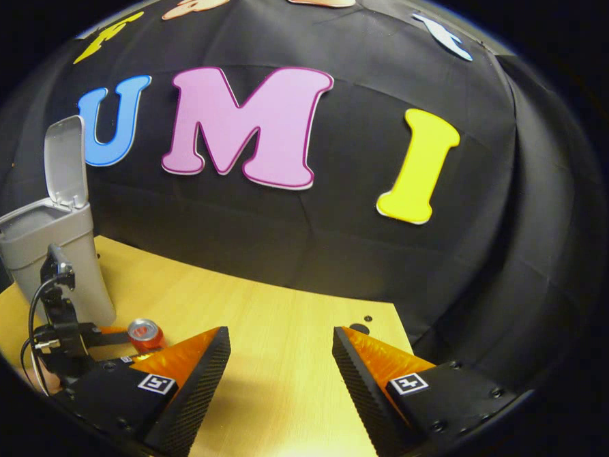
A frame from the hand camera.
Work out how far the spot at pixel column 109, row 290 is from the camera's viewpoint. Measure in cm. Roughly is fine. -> Approx. 40 cm.
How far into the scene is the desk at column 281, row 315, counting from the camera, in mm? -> Approx. 521 mm.
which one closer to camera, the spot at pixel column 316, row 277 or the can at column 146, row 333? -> The can at column 146, row 333.
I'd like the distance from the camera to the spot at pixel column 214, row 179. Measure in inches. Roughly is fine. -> Approx. 17 in.
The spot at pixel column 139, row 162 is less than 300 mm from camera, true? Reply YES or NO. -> NO.
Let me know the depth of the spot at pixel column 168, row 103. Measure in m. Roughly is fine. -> Approx. 0.34 m.
